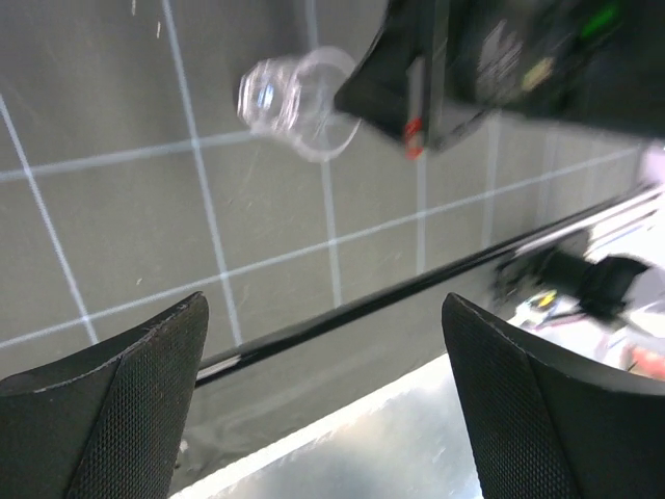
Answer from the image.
Compute the depth of the surface at column 277, row 475 in camera coordinates.
A) 44 centimetres B) 87 centimetres C) 341 centimetres D) 172 centimetres
A) 44 centimetres
Is the surface at column 418, row 392 farther from the camera than the surface at column 268, row 278?
A) Yes B) No
A) Yes
Distance of the surface at column 36, row 201 from the lens?
A) 26 centimetres B) 38 centimetres C) 17 centimetres
A) 26 centimetres
Which one is closer to the lens, the surface at column 552, row 431 or the surface at column 241, row 186, in this image?
A) the surface at column 241, row 186 B) the surface at column 552, row 431
B) the surface at column 552, row 431
Estimate the real-world distance between the surface at column 418, row 392 and the surface at column 268, row 278.
A) 28 centimetres B) 7 centimetres C) 14 centimetres
A) 28 centimetres
